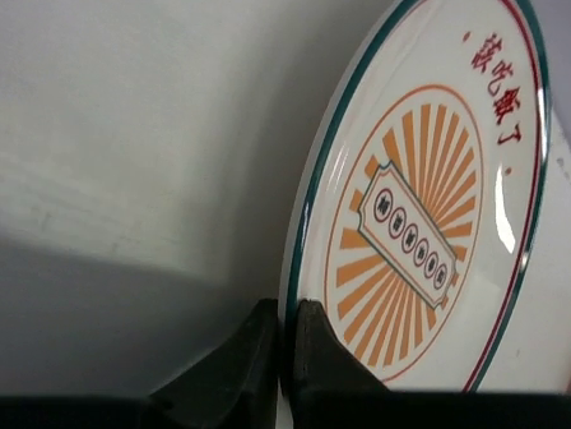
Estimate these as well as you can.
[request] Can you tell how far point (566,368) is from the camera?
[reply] Point (566,368) sits about 48.1 centimeters away.
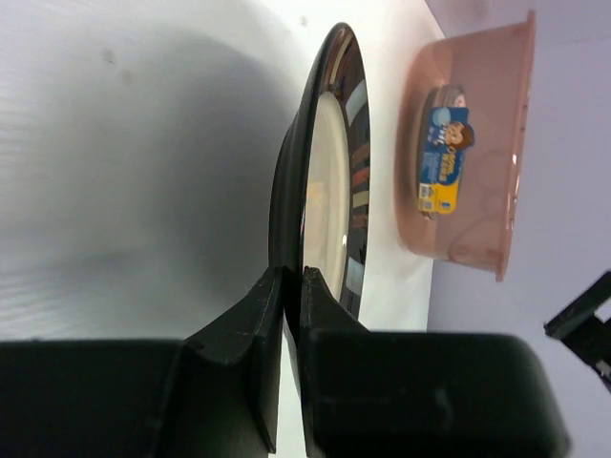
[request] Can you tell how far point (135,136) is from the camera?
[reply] Point (135,136) sits about 18.3 centimeters away.
